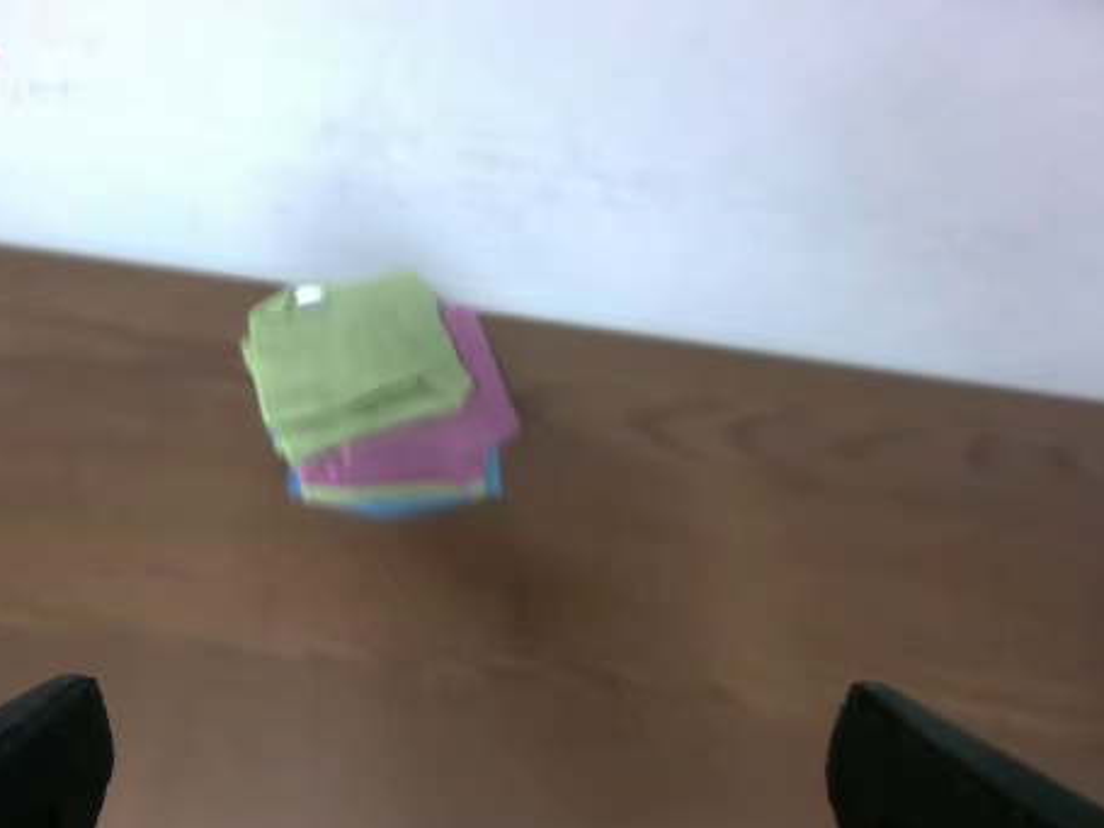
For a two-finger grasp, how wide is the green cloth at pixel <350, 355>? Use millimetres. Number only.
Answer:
143
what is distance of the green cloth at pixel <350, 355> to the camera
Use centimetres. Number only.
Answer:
57.2
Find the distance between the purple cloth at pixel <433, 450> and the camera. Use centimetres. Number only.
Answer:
58.6
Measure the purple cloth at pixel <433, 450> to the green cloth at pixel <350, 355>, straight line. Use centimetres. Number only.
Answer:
9.2
